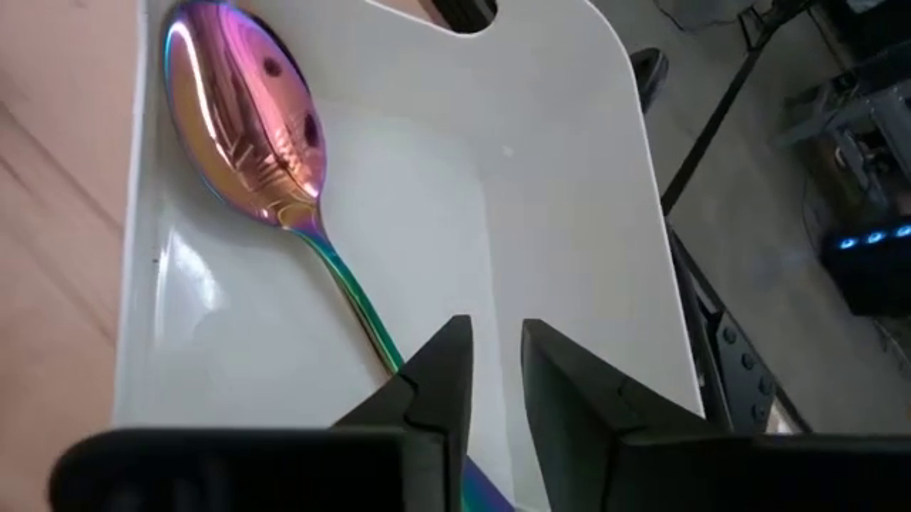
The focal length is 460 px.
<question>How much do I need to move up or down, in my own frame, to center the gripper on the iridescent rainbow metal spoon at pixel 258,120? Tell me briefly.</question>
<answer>Around 4.6 cm up, I think.</answer>
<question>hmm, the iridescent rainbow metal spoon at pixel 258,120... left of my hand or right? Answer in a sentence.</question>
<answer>It's left for the iridescent rainbow metal spoon at pixel 258,120.</answer>
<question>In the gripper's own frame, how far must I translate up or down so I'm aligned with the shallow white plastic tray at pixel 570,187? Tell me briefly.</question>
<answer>It's 2.1 cm up.</answer>
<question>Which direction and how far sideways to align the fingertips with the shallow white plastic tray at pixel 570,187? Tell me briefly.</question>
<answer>Around 3.0 cm right.</answer>
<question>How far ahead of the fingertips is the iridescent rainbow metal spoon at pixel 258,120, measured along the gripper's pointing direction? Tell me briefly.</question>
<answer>About 4.1 cm along the axis.</answer>
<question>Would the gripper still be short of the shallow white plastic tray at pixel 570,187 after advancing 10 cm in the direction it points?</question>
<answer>no</answer>
